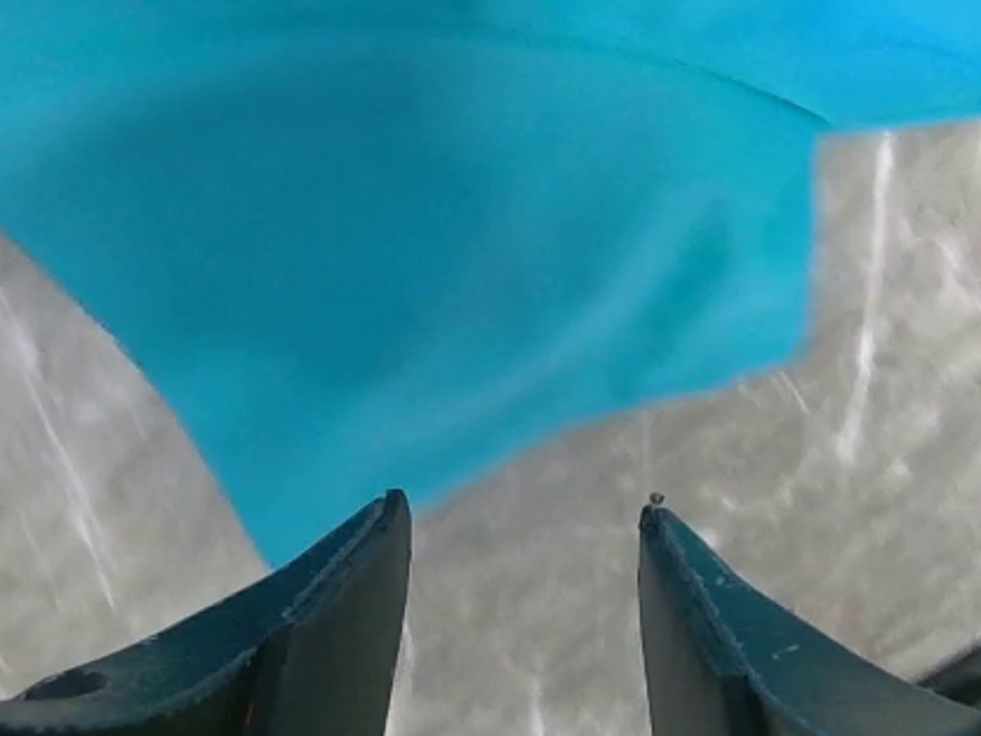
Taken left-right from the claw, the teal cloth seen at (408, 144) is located 1.0 in left.
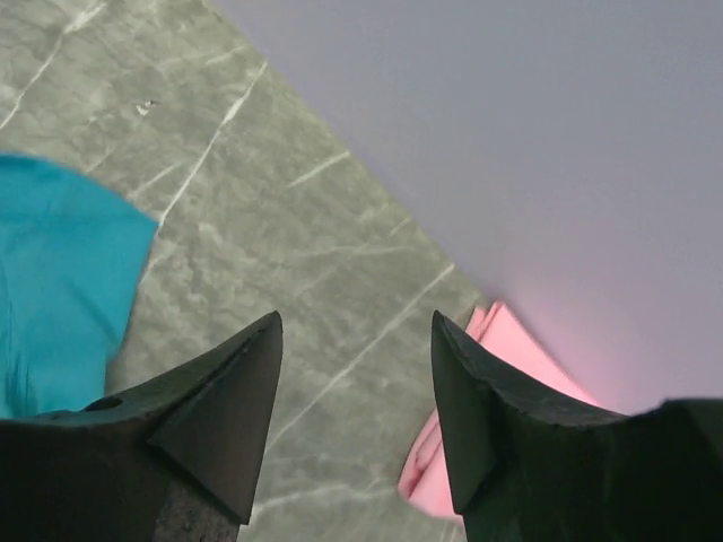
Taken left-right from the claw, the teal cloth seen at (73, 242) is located 6.8 in left.
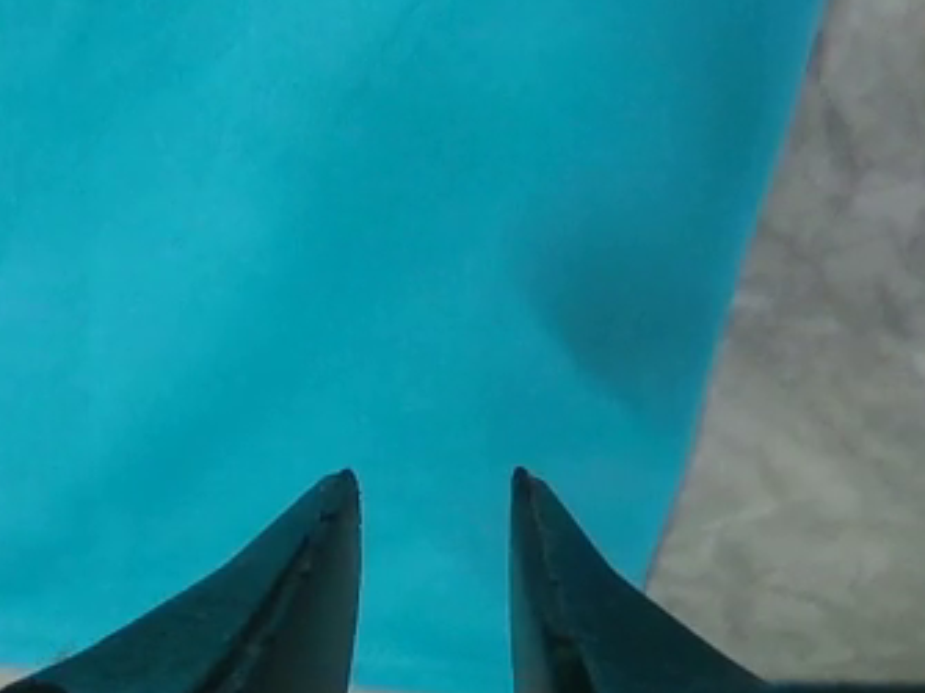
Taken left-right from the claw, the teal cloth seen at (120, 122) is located 2.1 in left.
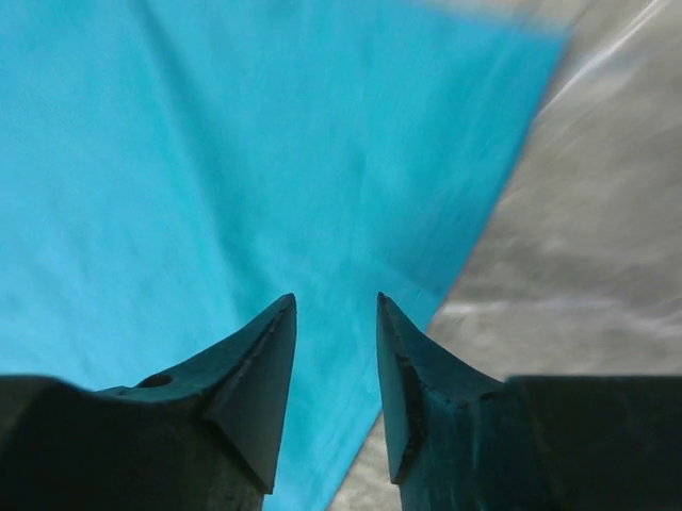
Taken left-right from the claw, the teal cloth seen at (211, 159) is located 2.2 in left.
